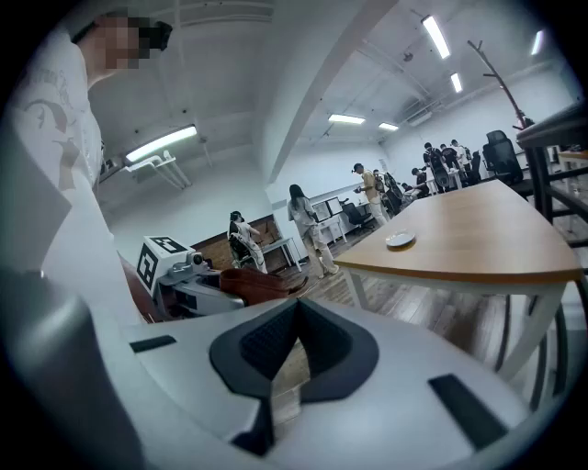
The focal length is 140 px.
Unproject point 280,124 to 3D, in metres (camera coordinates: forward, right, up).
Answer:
(1.323, -0.188, 1.235)

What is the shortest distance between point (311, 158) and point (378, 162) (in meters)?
2.426

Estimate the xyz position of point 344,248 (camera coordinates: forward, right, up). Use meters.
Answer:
(2.707, 0.941, -0.295)

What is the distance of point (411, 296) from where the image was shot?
96.8 cm

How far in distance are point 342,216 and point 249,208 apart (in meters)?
2.163

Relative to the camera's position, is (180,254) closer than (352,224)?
Yes

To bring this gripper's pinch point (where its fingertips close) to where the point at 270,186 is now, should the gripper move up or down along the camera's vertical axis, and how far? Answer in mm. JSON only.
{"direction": "up", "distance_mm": 971}

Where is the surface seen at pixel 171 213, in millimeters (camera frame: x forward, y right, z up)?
(2201, -2517, 406)

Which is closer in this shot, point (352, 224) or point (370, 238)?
point (370, 238)

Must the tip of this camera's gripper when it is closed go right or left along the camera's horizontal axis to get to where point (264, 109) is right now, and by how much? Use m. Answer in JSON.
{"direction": "left", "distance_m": 0.436}

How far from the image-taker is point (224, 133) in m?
2.011

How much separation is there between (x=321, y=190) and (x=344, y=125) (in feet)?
5.889

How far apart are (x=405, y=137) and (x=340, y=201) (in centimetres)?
330.4

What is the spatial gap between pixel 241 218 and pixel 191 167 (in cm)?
189.5

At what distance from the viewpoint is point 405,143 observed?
10.780 feet

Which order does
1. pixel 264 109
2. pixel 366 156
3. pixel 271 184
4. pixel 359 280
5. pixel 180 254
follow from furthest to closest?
pixel 366 156 → pixel 271 184 → pixel 264 109 → pixel 359 280 → pixel 180 254

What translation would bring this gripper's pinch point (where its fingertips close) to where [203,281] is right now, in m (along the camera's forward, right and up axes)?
(0.082, -0.141, -0.022)

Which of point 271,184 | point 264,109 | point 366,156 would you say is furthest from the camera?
point 366,156

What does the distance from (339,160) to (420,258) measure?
12.035 ft

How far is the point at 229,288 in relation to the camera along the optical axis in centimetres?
15.4

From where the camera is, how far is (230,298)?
14.2 cm

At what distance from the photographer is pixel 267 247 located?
2.452 metres

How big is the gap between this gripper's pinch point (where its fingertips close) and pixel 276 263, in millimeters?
2814

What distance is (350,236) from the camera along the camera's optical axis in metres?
3.201

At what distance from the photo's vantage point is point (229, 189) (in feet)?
8.376

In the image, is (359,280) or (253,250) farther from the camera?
(253,250)

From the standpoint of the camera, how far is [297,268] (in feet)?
8.751
